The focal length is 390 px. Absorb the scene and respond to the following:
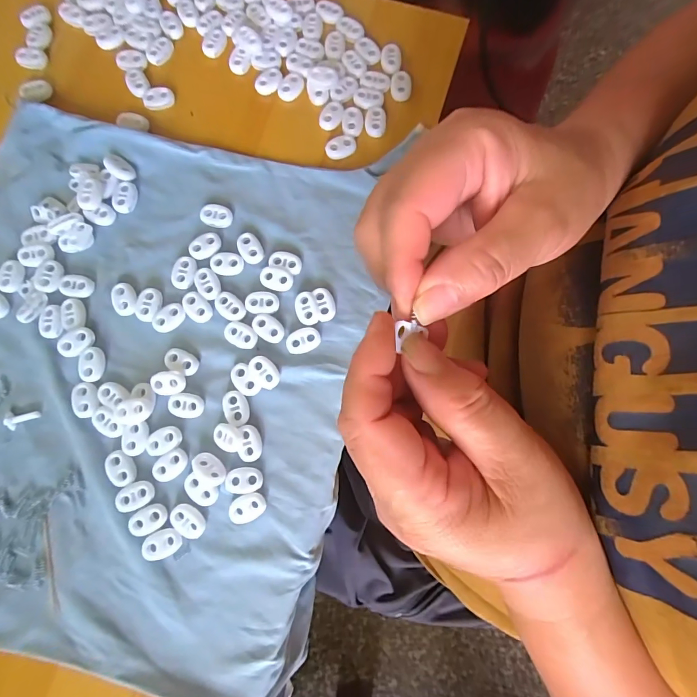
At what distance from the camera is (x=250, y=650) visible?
0.747 feet

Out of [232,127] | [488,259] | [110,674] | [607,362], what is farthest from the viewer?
[232,127]

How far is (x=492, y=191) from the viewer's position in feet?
0.47

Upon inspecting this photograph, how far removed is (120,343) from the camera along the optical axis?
259 millimetres

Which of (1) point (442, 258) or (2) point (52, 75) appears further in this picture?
(2) point (52, 75)

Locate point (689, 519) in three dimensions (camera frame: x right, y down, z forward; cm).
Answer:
(11.9, 6.0, 13.6)

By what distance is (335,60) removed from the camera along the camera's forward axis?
0.29 m

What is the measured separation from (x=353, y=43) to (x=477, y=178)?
0.756 feet

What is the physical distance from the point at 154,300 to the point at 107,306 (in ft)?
0.11

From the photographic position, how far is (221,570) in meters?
0.23

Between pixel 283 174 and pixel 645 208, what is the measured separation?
0.22m

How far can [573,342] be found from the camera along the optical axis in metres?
0.18

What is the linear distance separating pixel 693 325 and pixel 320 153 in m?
0.24

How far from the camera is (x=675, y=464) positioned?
0.14 metres

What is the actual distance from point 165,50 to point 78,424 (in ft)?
0.92

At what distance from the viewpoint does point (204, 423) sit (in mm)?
250

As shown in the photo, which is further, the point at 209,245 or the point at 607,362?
the point at 209,245

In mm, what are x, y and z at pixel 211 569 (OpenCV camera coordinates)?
(-82, 133, 235)

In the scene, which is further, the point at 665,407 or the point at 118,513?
the point at 118,513

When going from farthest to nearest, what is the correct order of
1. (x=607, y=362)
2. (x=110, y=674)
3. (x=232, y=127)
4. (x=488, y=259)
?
(x=232, y=127), (x=110, y=674), (x=607, y=362), (x=488, y=259)

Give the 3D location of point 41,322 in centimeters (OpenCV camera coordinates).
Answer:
(-20.1, -1.7, 25.7)

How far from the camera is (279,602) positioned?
23.2 centimetres

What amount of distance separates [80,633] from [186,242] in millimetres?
247
